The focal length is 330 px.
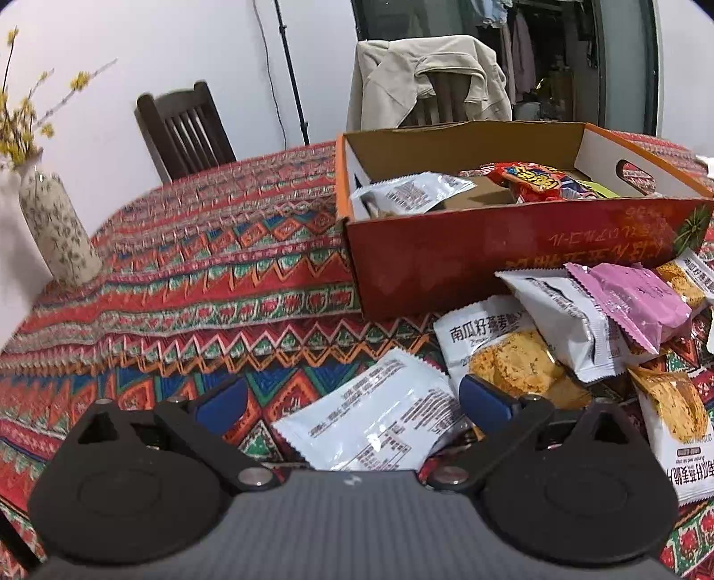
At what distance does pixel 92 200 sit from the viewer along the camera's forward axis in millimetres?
473

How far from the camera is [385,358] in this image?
0.552ft

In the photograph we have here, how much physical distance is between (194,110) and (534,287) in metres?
1.06

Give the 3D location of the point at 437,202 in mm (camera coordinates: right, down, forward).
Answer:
(54, -61, 204)

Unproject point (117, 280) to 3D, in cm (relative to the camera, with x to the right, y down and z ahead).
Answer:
(-26.3, -1.8, 30.4)

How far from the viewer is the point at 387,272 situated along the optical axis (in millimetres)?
181

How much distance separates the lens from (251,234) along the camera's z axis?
13.03 inches

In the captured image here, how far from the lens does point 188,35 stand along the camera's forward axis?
75.3cm

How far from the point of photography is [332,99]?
5.102 feet

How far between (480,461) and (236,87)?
1489mm

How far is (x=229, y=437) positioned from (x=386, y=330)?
4.32 inches

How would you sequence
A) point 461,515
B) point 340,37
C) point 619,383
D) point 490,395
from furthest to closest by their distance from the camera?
1. point 340,37
2. point 619,383
3. point 490,395
4. point 461,515

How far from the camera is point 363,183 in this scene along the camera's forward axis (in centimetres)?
31.0

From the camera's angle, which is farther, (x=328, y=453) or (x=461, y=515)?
(x=328, y=453)

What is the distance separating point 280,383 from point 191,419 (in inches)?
4.04

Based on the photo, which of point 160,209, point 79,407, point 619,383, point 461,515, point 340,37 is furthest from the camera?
point 340,37

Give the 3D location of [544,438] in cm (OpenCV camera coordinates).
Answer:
(5.6, 4.2, 8.0)

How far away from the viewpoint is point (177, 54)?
0.72 metres

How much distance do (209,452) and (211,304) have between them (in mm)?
202

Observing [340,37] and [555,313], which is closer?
[555,313]

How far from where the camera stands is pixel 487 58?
33.80 inches

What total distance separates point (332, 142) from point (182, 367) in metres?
0.51

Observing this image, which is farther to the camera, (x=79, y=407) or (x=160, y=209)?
(x=160, y=209)
